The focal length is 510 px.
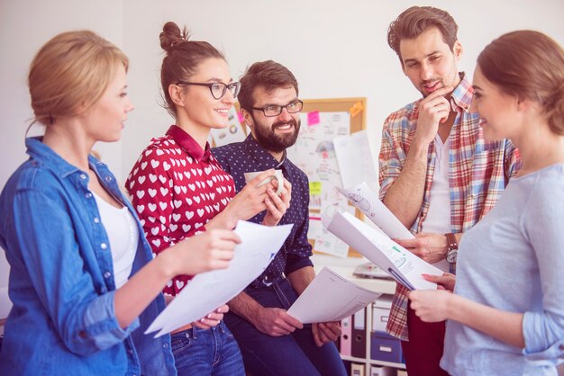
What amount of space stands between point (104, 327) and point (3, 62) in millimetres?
1982

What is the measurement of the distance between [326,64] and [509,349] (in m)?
2.18

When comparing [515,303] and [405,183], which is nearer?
[515,303]

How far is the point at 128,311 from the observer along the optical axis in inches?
35.2

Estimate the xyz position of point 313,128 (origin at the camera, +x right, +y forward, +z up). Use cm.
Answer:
(18, 297, 35)

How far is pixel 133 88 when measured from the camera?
3285 mm

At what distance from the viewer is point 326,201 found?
2963mm

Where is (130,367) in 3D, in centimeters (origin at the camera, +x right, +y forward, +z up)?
(-31, 104, -37)

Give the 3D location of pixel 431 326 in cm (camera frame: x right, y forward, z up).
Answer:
(43, 146, -40)

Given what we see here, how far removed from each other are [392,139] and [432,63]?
0.29m

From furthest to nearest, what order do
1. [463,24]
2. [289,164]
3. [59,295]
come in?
[463,24], [289,164], [59,295]

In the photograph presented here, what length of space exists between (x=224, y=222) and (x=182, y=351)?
349 mm

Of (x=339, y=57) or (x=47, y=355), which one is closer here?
(x=47, y=355)

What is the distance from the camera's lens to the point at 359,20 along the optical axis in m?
2.85

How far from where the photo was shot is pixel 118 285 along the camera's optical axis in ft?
3.44

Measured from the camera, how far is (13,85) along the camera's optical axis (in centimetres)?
241

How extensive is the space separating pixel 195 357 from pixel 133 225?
16.6 inches

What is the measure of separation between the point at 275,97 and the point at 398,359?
143 cm

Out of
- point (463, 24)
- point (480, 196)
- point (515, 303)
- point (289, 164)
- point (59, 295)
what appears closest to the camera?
point (59, 295)

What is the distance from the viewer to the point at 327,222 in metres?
1.25

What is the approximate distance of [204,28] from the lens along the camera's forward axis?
124 inches

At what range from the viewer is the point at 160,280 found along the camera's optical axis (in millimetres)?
892

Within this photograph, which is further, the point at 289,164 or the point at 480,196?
the point at 289,164
